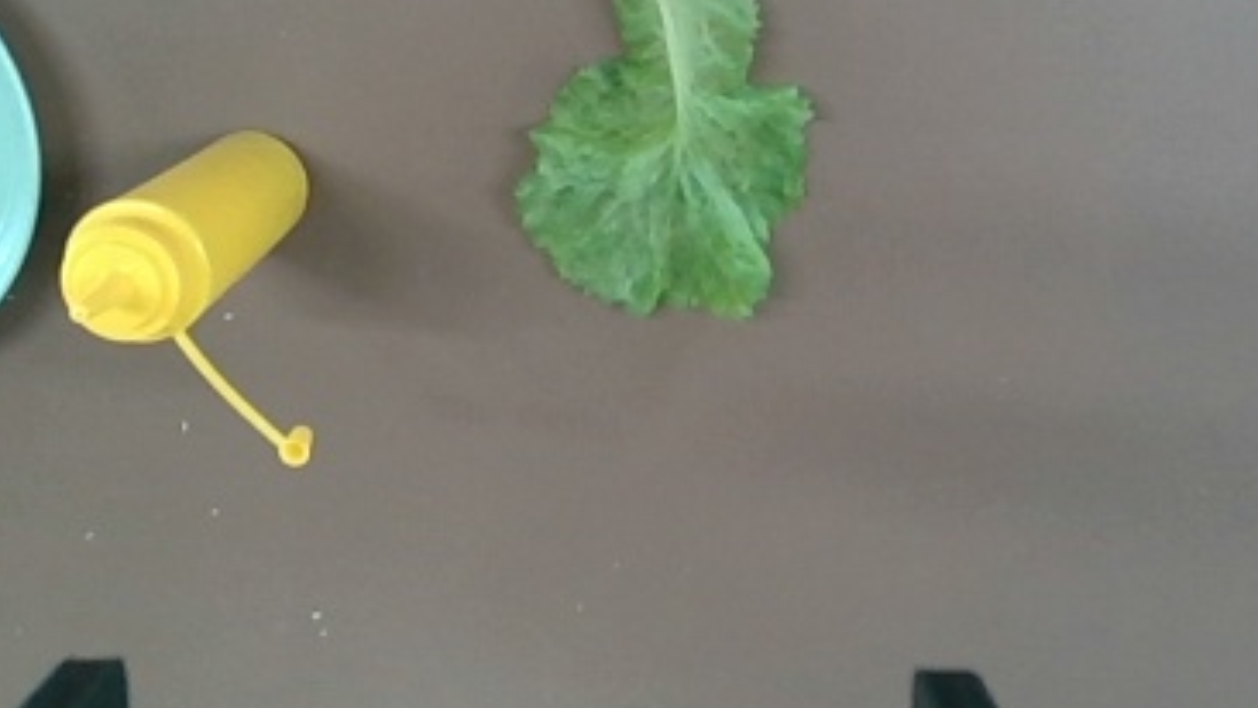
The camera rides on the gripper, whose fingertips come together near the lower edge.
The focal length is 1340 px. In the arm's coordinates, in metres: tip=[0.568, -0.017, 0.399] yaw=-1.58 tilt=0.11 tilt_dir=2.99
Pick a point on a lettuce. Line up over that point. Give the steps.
Lettuce: at (671, 128)
Spot straight below the gripper: (598, 154)
Gap right in the image ~ 0.030 m
Gap up in the image ~ 0.010 m
Image right, in the arm's axes = (cos(yaw), sin(yaw)) = (cos(-1.58), sin(-1.58)) = (-0.009, -1.000)
Image up, in the arm's axes = (-sin(yaw), cos(yaw)) = (1.000, -0.009)
Move = gap right * image right + gap up * image up = 0.030 * (-0.009, -1.000) + 0.010 * (1.000, -0.009) = (0.010, -0.030) m
New position = tip + move = (0.568, -0.017) + (0.010, -0.030) = (0.578, -0.047) m
Distance to move = sqrt(0.010**2 + (-0.030)**2) = 0.032 m
Lined up before the move (within 0.02 m)? 0.032 >= 0.02, so no
